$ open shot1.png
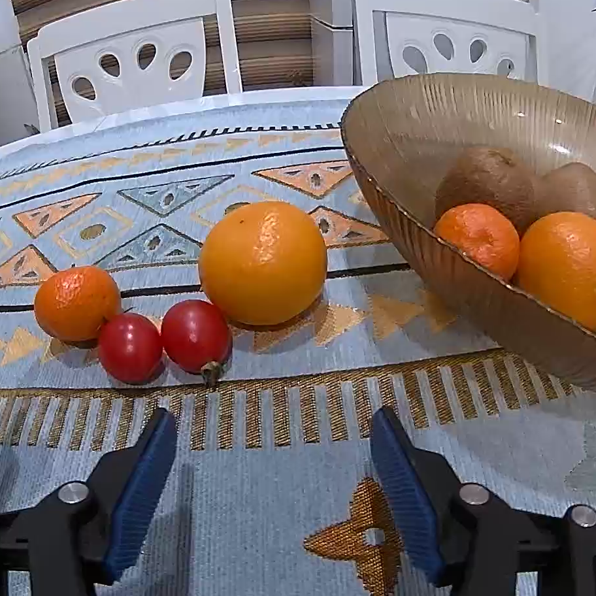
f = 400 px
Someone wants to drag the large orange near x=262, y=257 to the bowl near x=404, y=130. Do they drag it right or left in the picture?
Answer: Right.
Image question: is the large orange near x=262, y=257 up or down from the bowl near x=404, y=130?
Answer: Down.
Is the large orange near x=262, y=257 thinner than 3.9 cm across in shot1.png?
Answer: No.
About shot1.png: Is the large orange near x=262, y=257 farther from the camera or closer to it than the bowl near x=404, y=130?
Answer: Closer.
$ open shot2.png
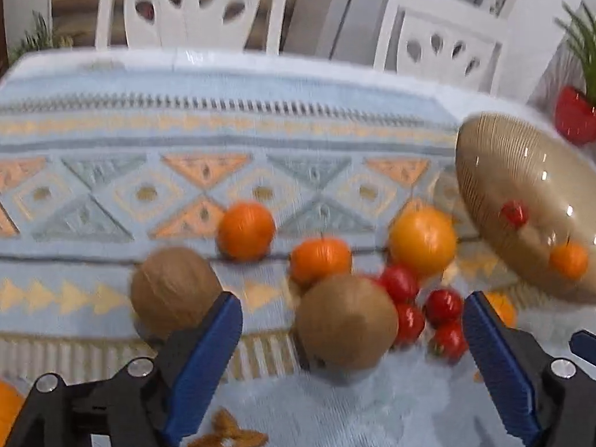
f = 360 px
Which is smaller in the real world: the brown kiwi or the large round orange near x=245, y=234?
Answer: The large round orange.
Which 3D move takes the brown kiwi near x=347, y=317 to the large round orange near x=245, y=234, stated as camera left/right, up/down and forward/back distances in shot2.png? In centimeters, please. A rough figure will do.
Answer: Left 7 cm; up 4 cm; forward 4 cm.
